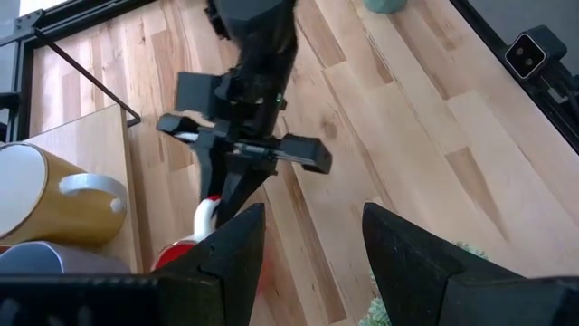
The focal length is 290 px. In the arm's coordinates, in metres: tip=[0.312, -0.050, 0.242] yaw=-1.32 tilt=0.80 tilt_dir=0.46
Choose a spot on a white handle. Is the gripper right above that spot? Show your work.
White handle: at (83, 181)
Going straight down, the gripper lands at: (345, 272)
Offset right in the image: about -0.221 m
Offset up in the image: about 0.067 m
Image right, in the arm's axes = (cos(yaw), sin(yaw)) = (cos(-1.32), sin(-1.32)) = (0.248, -0.969)
Image up, in the arm's axes = (-sin(yaw), cos(yaw)) = (0.969, 0.248)
Move = offset right * image right + offset up * image up = -0.221 * (0.248, -0.969) + 0.067 * (0.969, 0.248) = (0.010, 0.231) m
Target = tip + move = (0.312, -0.050) + (0.010, 0.231) = (0.322, 0.181) m
Distance to move = sqrt(0.010^2 + 0.231^2) = 0.231 m
Lined up (within 0.02 m)? 0.231 >= 0.02, so no
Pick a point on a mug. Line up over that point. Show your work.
Mug: at (63, 203)
Going straight down, the gripper lands at: (345, 272)
Offset right in the image: about -0.247 m
Offset up in the image: about 0.051 m
Image right, in the arm's axes = (cos(yaw), sin(yaw)) = (cos(-1.32), sin(-1.32)) = (0.248, -0.969)
Image up, in the arm's axes = (-sin(yaw), cos(yaw)) = (0.969, 0.248)
Move = offset right * image right + offset up * image up = -0.247 * (0.248, -0.969) + 0.051 * (0.969, 0.248) = (-0.012, 0.252) m
Target = tip + move = (0.312, -0.050) + (-0.012, 0.252) = (0.300, 0.202) m
Distance to move = sqrt((-0.012)^2 + 0.252^2) = 0.252 m
Already lined up (within 0.02 m)? 0.252 >= 0.02, so no
